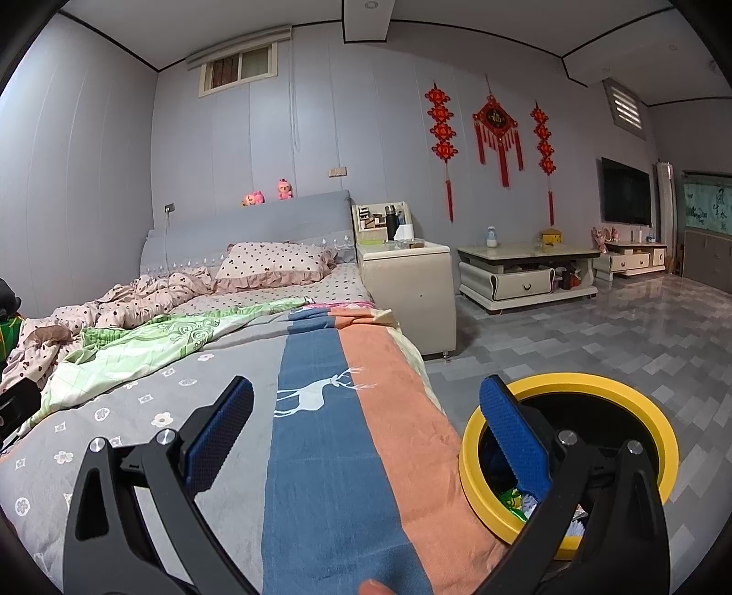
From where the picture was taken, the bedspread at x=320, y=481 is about 246 mm away.
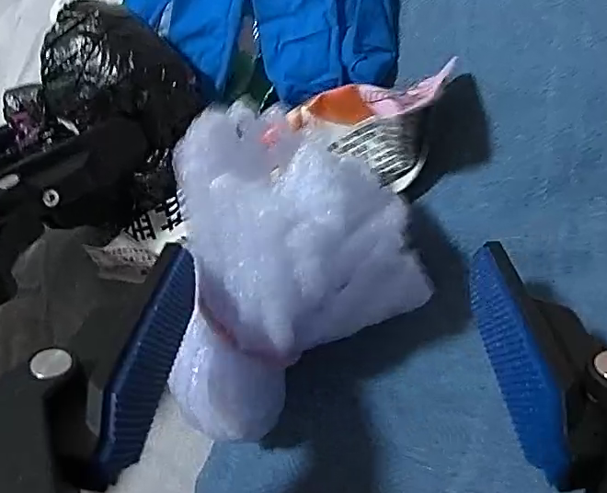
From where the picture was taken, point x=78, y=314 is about 207 mm away.
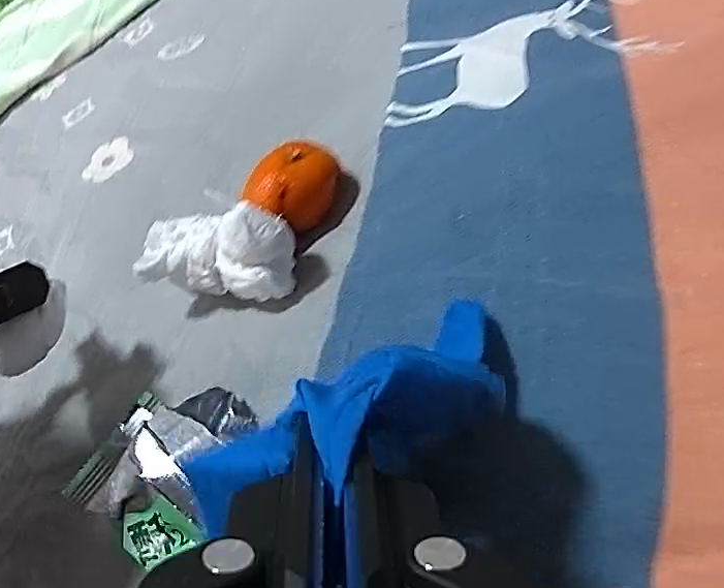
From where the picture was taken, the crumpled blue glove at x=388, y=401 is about 125 mm away.
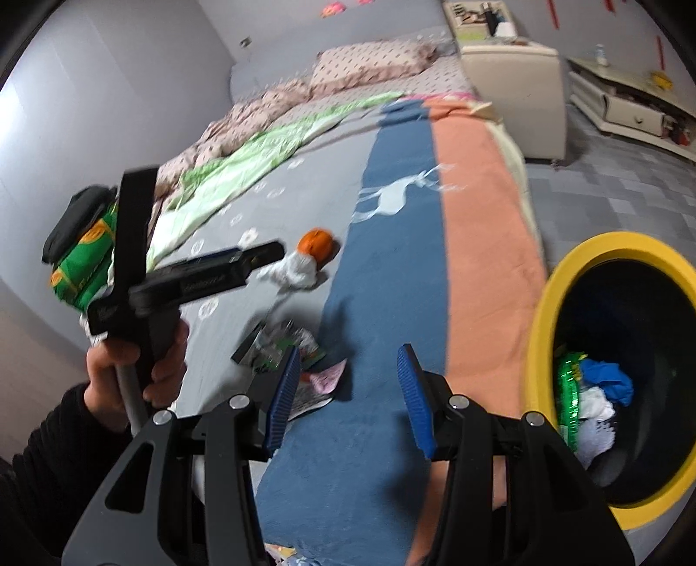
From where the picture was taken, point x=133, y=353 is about 146 mm away.
